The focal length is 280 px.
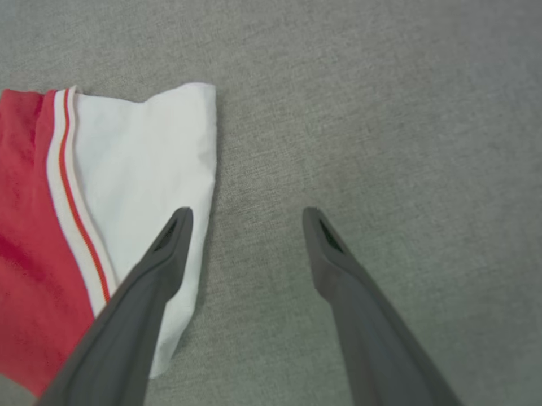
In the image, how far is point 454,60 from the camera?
0.15 m

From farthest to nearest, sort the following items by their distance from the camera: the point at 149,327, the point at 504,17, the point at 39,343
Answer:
1. the point at 504,17
2. the point at 39,343
3. the point at 149,327

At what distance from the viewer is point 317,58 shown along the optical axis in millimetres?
150

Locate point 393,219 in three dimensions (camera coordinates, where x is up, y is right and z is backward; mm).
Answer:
(-8, 57, -136)

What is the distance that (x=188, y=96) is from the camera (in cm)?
14.5

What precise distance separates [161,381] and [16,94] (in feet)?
0.61

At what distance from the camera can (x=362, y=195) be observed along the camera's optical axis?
138 millimetres

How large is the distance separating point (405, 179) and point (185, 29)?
14.9 cm

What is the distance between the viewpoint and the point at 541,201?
0.13 meters

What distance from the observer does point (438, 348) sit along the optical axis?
0.422 ft

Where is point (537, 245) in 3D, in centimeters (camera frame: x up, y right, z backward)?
(-1.9, 11.8, -12.9)

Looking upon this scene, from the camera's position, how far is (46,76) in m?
0.16

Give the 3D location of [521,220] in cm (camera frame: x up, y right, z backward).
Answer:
(-0.8, 11.2, -13.1)

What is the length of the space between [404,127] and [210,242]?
0.11m

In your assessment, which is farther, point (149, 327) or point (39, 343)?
point (39, 343)

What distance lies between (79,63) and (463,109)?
0.22 meters

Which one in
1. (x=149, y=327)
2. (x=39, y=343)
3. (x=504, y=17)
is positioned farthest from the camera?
(x=504, y=17)

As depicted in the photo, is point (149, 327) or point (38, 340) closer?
point (149, 327)

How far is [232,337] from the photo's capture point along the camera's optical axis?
0.14 metres

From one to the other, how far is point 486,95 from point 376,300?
0.13 meters

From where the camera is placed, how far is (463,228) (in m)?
0.13

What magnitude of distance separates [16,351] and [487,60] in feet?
0.94
